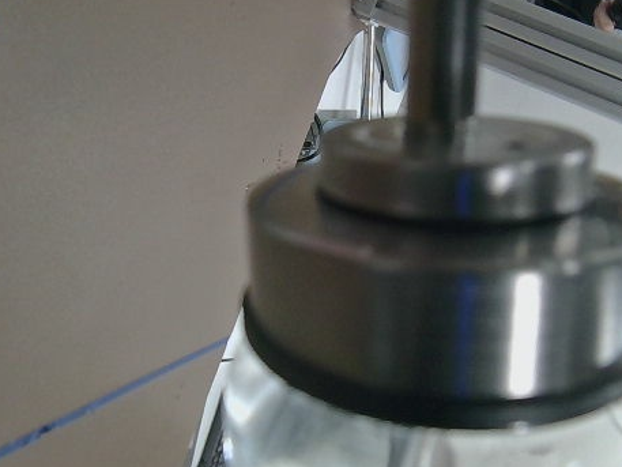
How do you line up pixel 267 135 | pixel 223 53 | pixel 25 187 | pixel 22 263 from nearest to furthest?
pixel 25 187
pixel 22 263
pixel 223 53
pixel 267 135

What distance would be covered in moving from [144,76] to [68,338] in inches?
7.29

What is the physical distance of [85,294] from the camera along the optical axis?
17.25 inches

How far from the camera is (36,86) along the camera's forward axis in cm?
32.4

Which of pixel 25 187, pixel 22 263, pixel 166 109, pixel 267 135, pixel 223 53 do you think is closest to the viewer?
pixel 25 187

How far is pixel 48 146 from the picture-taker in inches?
13.75

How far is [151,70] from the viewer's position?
398 mm

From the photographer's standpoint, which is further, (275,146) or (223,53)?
(275,146)

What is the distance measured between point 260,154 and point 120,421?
27.1 cm

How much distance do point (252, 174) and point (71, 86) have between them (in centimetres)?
25.4

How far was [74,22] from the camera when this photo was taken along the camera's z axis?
12.94 inches

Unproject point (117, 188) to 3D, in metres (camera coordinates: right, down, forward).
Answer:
(-0.124, -0.029, 0.419)

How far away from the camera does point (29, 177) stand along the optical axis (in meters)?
0.347

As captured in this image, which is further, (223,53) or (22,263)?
(223,53)

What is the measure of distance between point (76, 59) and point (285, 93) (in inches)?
10.05

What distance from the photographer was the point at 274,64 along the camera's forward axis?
53.2 centimetres

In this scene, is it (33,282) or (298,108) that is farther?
(298,108)

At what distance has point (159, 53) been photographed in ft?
1.304

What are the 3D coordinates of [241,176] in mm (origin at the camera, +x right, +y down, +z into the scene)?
(-61, -51, 569)

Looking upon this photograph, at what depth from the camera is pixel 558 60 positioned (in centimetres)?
53.8

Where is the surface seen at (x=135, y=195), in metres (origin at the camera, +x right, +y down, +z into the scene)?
(-0.119, -0.026, 0.439)

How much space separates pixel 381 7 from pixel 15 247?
392 millimetres

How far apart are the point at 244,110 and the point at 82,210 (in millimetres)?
174
